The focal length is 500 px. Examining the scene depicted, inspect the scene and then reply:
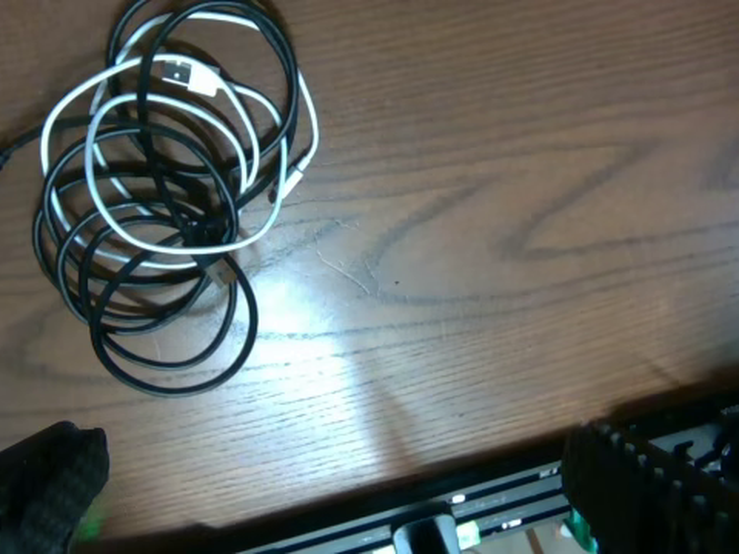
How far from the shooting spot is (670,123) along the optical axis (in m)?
0.310

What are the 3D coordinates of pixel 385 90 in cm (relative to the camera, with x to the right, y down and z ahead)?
(0.8, -10.0, 26.7)

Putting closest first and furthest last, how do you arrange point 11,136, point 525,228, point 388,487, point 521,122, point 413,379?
point 11,136, point 521,122, point 525,228, point 413,379, point 388,487

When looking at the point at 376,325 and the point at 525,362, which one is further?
the point at 525,362

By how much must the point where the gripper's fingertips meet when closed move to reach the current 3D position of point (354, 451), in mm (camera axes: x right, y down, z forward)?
(-3, 88, 255)

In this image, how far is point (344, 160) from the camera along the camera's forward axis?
0.905ft

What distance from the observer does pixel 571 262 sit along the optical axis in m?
0.331

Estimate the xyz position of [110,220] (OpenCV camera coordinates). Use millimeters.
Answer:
(-116, -25, 216)

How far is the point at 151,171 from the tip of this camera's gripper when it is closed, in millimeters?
189

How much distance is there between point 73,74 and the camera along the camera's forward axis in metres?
0.232

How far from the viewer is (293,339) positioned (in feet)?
1.012

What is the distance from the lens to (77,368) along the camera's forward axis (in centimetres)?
28.5

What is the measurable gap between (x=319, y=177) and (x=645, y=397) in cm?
29.9

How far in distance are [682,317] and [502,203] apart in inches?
6.76

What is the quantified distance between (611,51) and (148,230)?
275 mm

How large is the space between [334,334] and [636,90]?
22.9cm

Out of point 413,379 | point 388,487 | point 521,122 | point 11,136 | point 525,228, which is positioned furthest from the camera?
point 388,487

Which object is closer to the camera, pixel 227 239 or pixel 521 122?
pixel 227 239

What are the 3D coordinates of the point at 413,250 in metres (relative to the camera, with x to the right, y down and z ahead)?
(0.026, -0.016, 0.304)

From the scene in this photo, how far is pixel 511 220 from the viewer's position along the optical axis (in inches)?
12.25

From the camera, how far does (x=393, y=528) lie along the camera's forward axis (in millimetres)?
357

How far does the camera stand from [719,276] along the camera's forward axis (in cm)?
36.1

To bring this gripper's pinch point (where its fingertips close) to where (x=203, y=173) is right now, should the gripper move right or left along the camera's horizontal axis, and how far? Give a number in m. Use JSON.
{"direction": "left", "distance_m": 0.080}

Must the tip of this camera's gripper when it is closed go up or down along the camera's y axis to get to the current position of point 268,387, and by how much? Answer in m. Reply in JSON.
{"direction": "down", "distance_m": 0.037}

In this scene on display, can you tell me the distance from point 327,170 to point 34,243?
0.160 meters

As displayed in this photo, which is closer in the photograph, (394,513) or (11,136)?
(11,136)

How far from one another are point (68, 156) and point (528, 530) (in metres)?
0.402
